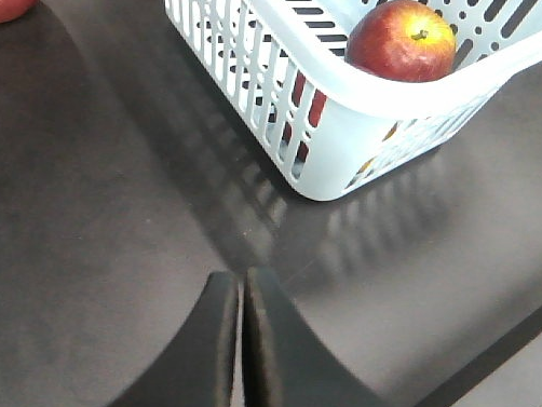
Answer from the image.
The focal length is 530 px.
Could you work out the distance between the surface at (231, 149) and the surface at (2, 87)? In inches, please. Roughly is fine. Roughly 7 in.
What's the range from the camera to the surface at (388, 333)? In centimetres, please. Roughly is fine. 33 cm, roughly.
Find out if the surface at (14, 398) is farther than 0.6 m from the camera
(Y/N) N
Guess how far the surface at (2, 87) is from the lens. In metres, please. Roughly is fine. About 0.37 m from the camera.
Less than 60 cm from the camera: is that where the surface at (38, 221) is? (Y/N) Y
